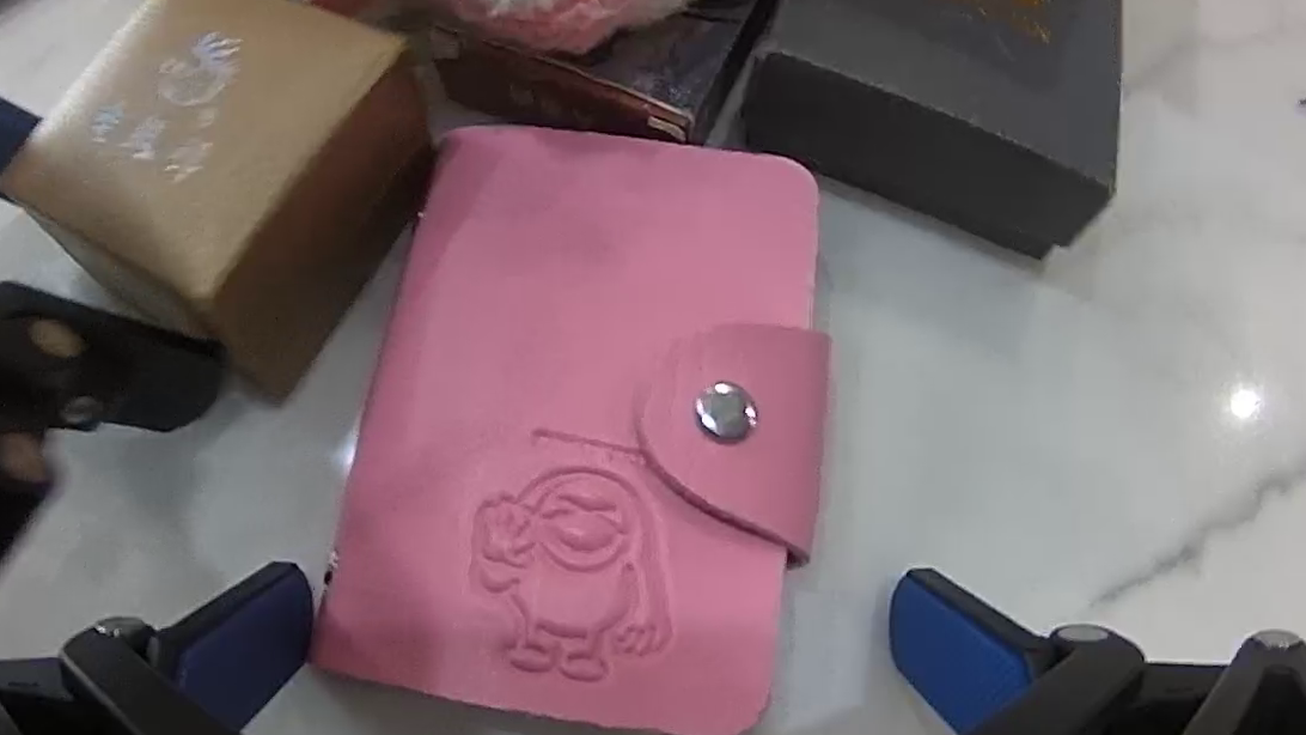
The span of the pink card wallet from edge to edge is 7.6 cm.
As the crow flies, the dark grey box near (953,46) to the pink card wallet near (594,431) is 10.0 cm.
